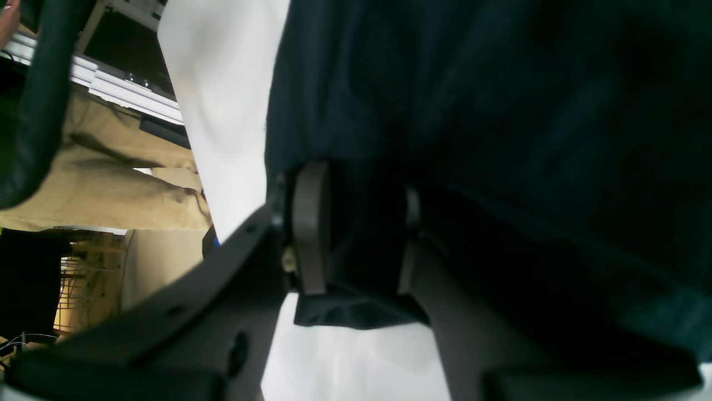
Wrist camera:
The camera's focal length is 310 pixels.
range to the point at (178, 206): 0.960m
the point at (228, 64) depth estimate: 0.283m
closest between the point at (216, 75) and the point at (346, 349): the point at (346, 349)
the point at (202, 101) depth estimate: 0.303m
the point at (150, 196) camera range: 0.898m
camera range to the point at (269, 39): 0.243m
